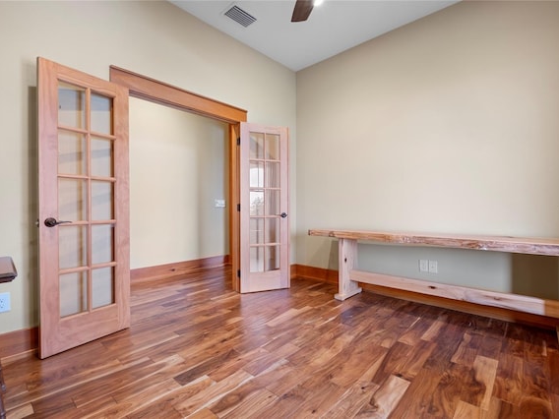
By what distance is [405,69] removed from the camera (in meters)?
2.97

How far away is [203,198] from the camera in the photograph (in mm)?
4600

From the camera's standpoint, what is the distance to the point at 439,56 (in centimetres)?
275

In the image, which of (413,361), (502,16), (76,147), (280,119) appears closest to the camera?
(413,361)

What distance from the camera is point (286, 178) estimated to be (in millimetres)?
3410

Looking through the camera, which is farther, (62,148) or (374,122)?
(374,122)

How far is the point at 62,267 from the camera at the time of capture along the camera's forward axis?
196cm

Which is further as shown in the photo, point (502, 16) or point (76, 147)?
point (502, 16)

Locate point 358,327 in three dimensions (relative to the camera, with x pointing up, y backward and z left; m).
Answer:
(-0.96, -2.24, -0.65)

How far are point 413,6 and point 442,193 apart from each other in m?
1.86

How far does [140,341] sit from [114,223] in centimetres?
92

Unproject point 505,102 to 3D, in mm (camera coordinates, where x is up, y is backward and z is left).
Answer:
(940, -2396, -1990)

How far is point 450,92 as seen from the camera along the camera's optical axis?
8.78ft

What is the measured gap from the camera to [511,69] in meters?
2.37

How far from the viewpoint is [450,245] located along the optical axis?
2.17 meters

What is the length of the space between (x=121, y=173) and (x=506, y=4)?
3596 mm

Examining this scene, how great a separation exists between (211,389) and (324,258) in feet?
7.99

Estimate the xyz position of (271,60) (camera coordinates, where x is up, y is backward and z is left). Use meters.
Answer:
(2.00, -3.67, 0.11)

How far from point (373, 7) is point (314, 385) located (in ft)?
10.7

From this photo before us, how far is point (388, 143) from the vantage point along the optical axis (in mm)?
3093

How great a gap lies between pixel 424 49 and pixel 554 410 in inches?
120

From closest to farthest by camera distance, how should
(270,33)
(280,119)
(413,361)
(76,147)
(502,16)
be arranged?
(413,361) → (76,147) → (502,16) → (270,33) → (280,119)

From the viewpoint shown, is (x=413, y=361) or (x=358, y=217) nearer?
(x=413, y=361)
